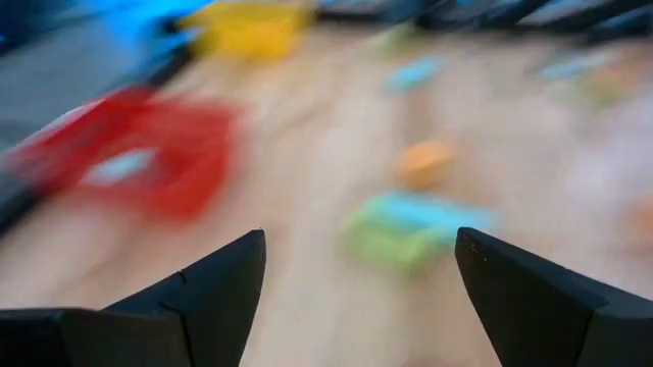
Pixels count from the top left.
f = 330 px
Prompt: Is the distance from the camera to the spot at pixel <319, 290> greater than the distance to the spot at pixel <351, 42>?
Response: Nope.

Prompt: Report the depth value at the spot at pixel <512, 88>. (in cm) Use a full sentence.
Response: The spot at pixel <512, 88> appears at a camera distance of 46 cm.

Prompt: What is the distance between the spot at pixel <480, 180> and the spot at pixel <260, 145>, measured point to point (cm)? Use a full sentence.
Response: Measured in 3D, the distance from the spot at pixel <480, 180> to the spot at pixel <260, 145> is 23 cm.

Prompt: Can you tell how far the spot at pixel <260, 145> is from the camera (cm)? Use a full sentence.
Response: The estimated depth of the spot at pixel <260, 145> from the camera is 37 cm.

